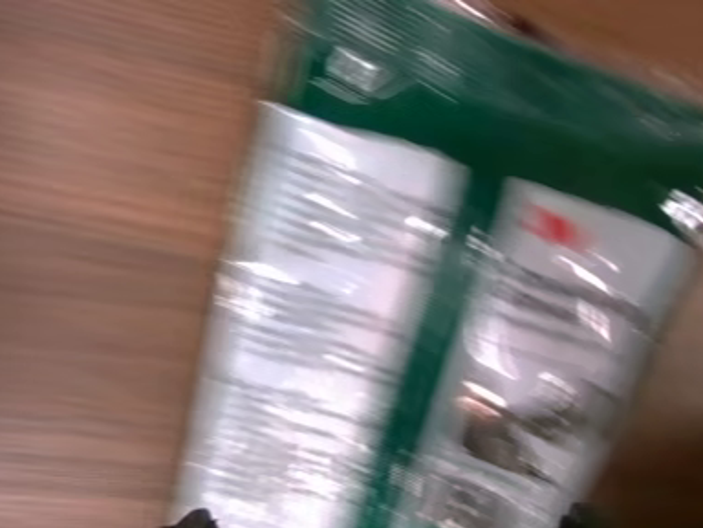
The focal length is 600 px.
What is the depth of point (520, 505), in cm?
21.6
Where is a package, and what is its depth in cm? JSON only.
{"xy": [475, 217], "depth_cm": 18.5}
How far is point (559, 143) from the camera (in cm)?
18.2
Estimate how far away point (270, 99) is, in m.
0.167
